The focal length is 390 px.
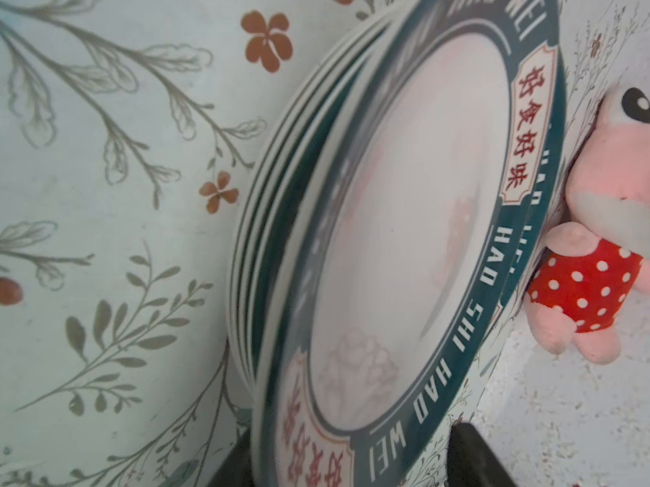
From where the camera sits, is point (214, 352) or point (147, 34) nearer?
point (147, 34)

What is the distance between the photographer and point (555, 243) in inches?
11.83

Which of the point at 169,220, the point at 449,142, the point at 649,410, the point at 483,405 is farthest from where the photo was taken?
the point at 483,405

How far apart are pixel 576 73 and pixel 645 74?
5.99 inches

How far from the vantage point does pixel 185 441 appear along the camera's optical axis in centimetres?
16.1

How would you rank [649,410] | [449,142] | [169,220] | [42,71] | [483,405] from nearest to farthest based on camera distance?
[42,71] → [169,220] → [449,142] → [649,410] → [483,405]

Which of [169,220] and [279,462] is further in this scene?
[169,220]

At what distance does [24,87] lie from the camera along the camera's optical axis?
0.295 ft

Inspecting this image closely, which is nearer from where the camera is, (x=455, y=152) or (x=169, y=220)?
(x=169, y=220)

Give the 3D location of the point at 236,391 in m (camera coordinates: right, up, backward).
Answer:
(-0.035, -0.056, -0.167)

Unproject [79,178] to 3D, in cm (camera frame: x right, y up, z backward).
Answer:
(-6.0, 1.6, -10.3)

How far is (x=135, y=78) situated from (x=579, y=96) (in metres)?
0.293

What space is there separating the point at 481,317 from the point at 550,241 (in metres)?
0.147

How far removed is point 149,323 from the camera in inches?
5.14

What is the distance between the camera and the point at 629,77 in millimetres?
315

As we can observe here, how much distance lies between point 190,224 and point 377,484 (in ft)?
0.347

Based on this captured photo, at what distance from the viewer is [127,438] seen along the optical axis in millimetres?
144

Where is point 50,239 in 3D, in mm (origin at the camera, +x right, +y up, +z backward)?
(-68, 1, -105)

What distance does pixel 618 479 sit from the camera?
344 millimetres

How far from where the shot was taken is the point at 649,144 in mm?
260

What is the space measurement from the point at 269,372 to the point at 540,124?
15.5cm

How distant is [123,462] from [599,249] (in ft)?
1.076

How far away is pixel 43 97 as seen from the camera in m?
0.092
